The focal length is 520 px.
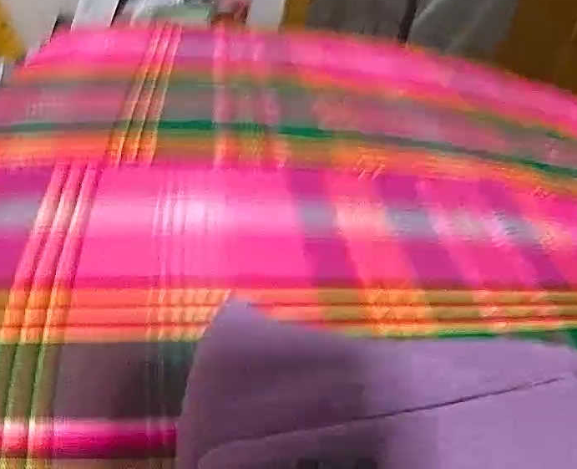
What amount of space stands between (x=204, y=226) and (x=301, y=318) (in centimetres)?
7.2

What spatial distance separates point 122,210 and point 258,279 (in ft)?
0.27

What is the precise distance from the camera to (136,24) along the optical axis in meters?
0.52

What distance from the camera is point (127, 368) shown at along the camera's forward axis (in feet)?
0.58

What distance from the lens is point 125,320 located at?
19.5 cm

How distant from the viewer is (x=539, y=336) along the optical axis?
0.22 metres

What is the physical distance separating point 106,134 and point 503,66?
1.73m

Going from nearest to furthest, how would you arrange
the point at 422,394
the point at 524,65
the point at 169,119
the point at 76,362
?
the point at 422,394
the point at 76,362
the point at 169,119
the point at 524,65

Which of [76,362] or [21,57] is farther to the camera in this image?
[21,57]

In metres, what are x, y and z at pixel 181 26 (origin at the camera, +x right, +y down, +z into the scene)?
(-0.120, -0.235, 0.531)

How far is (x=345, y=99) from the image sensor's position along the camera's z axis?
416 mm

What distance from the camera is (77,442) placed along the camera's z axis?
150mm

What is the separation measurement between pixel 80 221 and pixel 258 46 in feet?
1.07

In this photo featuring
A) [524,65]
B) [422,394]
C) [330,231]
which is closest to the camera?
[422,394]

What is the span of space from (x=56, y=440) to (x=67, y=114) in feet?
0.82

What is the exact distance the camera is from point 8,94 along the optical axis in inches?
13.84

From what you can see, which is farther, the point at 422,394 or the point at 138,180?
the point at 138,180

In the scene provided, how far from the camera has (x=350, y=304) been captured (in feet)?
0.73

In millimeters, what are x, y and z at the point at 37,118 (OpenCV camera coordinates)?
(-174, -88, 322)

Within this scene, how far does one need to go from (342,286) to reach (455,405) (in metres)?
0.10

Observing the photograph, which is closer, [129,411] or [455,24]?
[129,411]

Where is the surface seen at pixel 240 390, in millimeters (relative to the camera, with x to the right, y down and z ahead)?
(-15, 45, 143)

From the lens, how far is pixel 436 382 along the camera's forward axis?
0.15 m
